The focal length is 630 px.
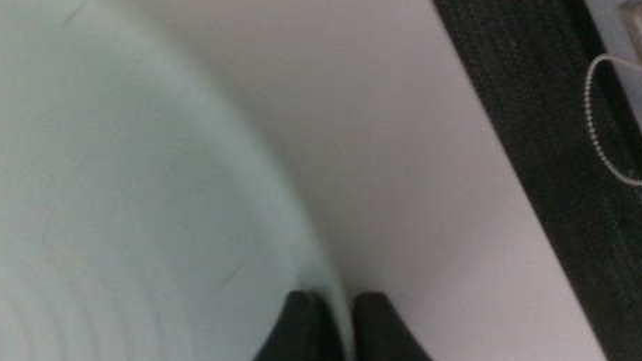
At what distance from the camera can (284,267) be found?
128 mm

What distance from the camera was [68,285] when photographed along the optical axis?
0.411 feet

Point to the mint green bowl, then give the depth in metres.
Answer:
(48, 211), 0.121 metres

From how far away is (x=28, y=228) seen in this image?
0.399ft

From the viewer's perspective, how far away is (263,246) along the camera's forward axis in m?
0.127

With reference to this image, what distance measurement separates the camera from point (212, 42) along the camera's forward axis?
121 millimetres

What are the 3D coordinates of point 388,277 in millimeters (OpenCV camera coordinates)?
(14, 20, 134)

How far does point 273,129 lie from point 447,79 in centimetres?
3.5

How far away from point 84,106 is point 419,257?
7.2 centimetres

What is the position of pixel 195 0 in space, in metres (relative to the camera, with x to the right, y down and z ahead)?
(-0.023, -0.034, 0.119)

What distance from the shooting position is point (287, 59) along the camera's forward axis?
0.121 metres

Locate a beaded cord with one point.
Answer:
(589,120)

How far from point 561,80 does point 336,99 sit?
686mm

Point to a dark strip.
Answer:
(526,84)

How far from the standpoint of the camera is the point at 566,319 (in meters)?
0.135

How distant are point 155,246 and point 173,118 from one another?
0.026m

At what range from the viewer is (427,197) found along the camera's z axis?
128 mm
